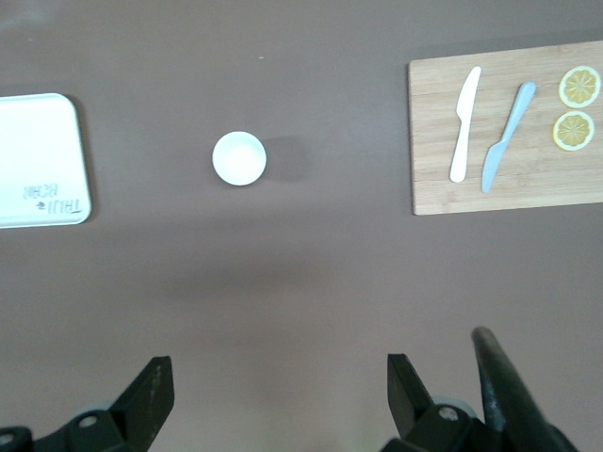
Tell me the distance between the camera and pixel (74, 53). (Unit: inches)
Roughly 23.3 inches.
Find out if pixel (232, 303) is farther than 10 inches from the camera
Write 1 for yes and 0 for no.
1
Let me check the distance from pixel (251, 111) to pixel (288, 323). (Unit: inches)
Roughly 14.4 inches.
Find the distance between pixel (118, 244) and the camera. (Unit: inches)
Roughly 25.3 inches.
Depth to pixel (267, 310), please. (Unit: inches)
Roughly 25.3 inches.
How far is pixel (232, 303) to pixel (121, 188)? (Unit: inches)
Roughly 10.9 inches.
